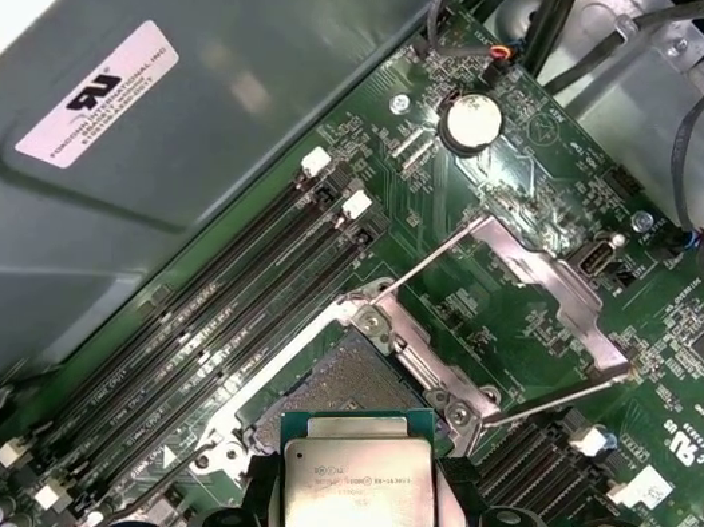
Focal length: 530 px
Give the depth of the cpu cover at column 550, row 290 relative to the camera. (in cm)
20.1 cm.
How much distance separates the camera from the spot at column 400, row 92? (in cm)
20.2 cm.
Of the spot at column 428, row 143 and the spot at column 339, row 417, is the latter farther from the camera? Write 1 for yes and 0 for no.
0
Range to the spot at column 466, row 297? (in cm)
20.1 cm.
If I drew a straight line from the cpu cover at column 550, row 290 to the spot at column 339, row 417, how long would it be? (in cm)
9.9 cm.
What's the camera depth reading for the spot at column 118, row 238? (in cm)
14.6 cm.
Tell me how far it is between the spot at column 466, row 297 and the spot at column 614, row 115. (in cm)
9.9 cm.
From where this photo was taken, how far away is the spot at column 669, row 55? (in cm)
21.8 cm.
